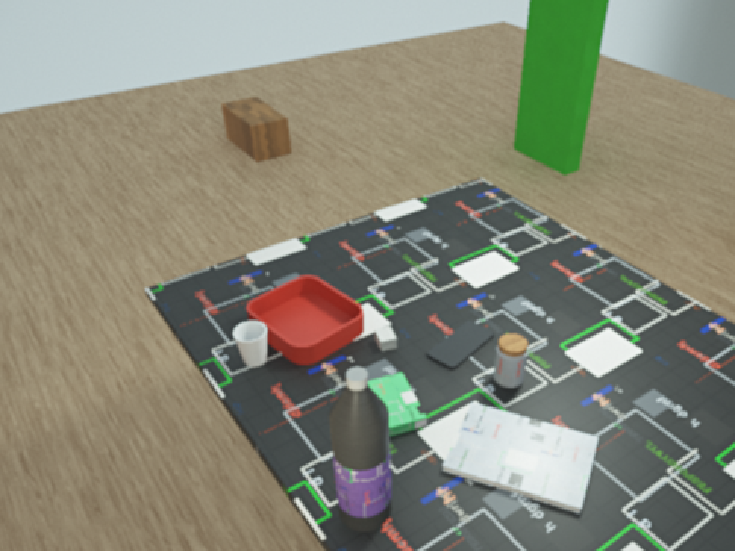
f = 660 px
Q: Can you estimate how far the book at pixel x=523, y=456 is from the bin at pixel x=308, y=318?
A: 23.9 inches
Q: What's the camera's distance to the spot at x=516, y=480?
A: 43.5 inches
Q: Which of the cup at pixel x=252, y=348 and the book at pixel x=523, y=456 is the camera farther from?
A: The cup
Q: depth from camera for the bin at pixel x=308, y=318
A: 60.1 inches
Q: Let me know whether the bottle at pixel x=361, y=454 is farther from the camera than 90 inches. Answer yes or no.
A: No
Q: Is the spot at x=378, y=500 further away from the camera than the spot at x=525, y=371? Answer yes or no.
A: No
